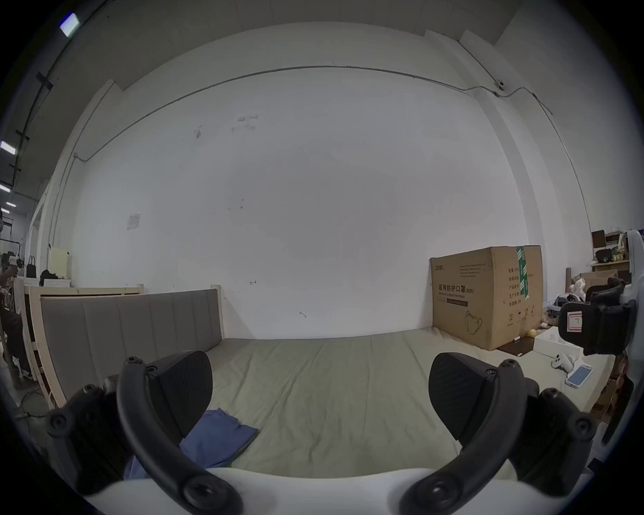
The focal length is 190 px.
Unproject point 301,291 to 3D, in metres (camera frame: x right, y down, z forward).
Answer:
(-0.132, 0.225, 1.266)

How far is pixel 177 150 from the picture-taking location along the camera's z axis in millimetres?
1373

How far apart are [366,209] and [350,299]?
631mm

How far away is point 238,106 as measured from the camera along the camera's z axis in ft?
4.710

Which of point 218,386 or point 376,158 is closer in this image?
point 218,386

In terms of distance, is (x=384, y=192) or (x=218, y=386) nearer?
(x=218, y=386)

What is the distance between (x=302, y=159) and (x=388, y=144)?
0.722m

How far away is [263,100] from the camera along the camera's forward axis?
1443 millimetres

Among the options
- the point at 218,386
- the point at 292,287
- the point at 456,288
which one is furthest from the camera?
the point at 292,287

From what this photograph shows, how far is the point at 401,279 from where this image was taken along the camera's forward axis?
127.0 cm

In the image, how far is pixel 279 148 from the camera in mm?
1378

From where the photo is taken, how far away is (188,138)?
1388 mm

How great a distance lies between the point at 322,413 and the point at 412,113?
2238 millimetres

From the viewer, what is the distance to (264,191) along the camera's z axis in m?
1.340

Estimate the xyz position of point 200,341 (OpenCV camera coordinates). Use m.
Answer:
(-0.688, 0.475, 0.901)

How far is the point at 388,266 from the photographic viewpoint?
50.40 inches

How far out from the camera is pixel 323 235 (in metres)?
1.304

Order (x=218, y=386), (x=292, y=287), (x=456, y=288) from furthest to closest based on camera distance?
(x=292, y=287), (x=456, y=288), (x=218, y=386)

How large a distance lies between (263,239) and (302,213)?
320mm

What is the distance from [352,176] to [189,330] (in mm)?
1440

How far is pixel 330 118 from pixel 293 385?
1.862m

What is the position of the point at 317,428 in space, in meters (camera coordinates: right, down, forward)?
(-0.012, 0.447, 0.379)
